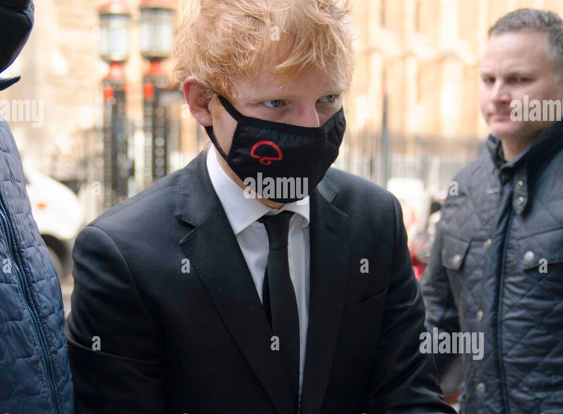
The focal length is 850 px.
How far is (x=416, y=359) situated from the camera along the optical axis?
193cm

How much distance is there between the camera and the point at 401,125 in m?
28.5

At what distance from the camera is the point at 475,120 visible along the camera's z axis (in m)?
31.3

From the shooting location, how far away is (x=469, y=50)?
102 feet

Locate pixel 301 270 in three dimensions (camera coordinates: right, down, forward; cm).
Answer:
(5, 14, 189)

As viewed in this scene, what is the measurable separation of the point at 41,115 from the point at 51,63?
1.36m

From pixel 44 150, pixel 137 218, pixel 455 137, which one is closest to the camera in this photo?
pixel 137 218

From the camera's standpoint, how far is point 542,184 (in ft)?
9.18

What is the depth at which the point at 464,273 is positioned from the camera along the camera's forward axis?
9.73 feet

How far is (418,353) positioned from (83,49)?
1725 centimetres

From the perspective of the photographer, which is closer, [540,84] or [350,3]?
[350,3]

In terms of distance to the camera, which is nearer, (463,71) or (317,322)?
(317,322)

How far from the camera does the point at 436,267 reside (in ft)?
10.5

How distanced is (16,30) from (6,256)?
445 millimetres

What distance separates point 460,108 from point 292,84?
97.3 feet

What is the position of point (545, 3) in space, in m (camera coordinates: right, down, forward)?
(10.92, -8.43, 35.17)

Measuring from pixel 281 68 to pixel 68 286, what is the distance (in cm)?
1135

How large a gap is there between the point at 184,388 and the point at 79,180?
13090 millimetres

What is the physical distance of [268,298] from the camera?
5.96 feet

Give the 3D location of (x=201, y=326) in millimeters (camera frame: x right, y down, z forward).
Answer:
(-168, 250, 1773)

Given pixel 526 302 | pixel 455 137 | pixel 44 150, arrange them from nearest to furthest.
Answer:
pixel 526 302
pixel 44 150
pixel 455 137

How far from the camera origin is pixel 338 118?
185 centimetres
